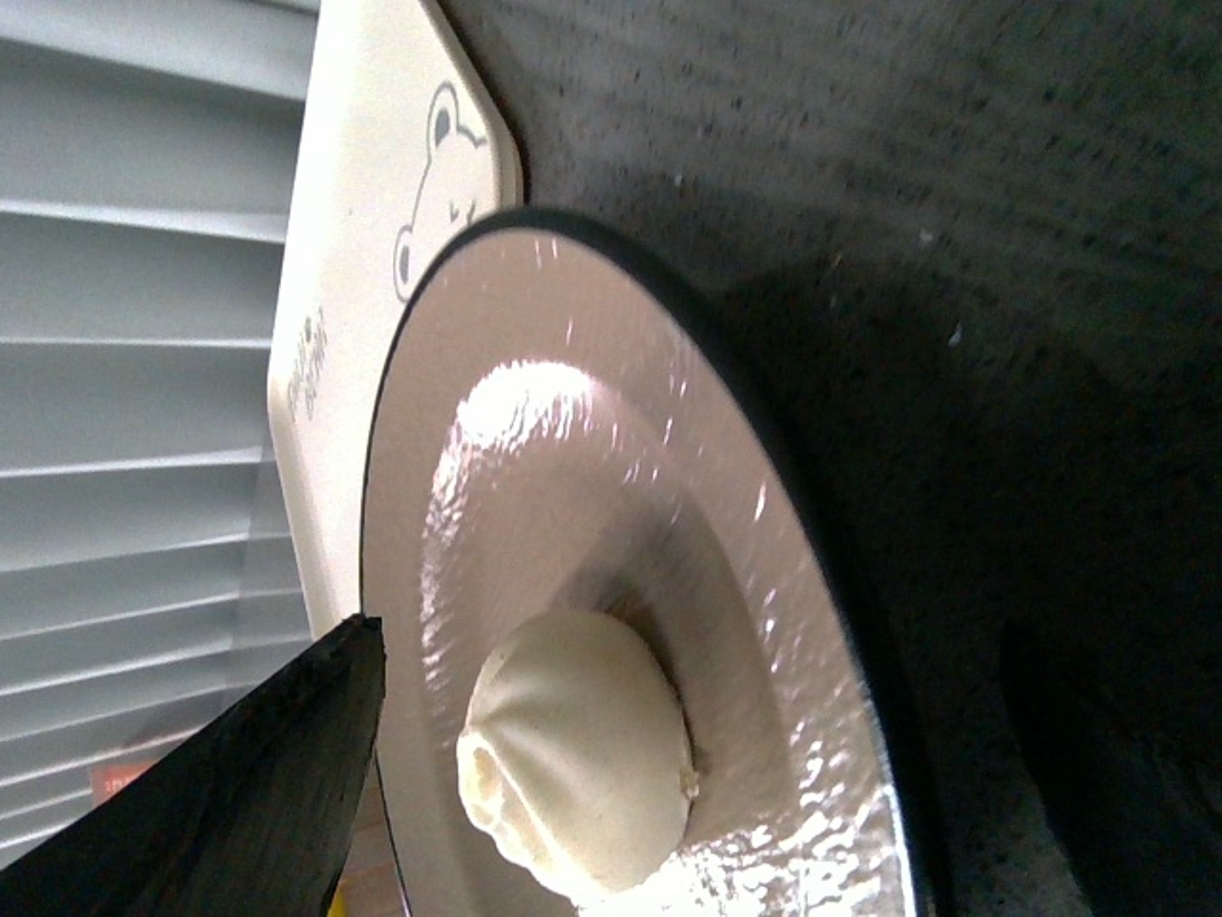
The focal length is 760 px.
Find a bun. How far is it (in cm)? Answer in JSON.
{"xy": [575, 774], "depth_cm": 14.1}
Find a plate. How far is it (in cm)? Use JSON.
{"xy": [556, 461], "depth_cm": 18.8}
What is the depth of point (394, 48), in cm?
34.0
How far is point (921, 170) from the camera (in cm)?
13.2
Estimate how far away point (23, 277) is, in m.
0.521
